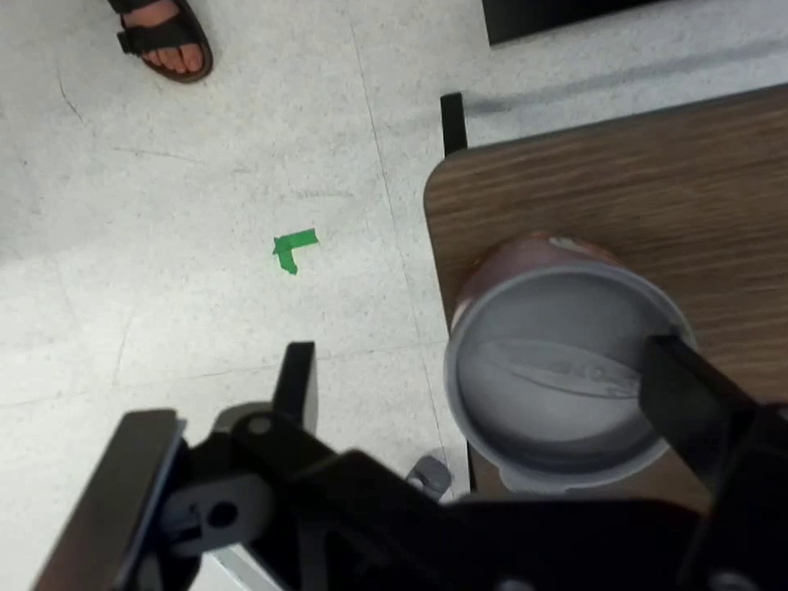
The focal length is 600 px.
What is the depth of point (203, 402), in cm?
107.6
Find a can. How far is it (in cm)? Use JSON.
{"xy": [556, 369], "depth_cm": 15.1}
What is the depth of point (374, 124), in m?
0.883
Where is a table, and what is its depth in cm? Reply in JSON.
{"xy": [782, 246], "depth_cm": 18.4}
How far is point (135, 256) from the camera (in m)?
1.024
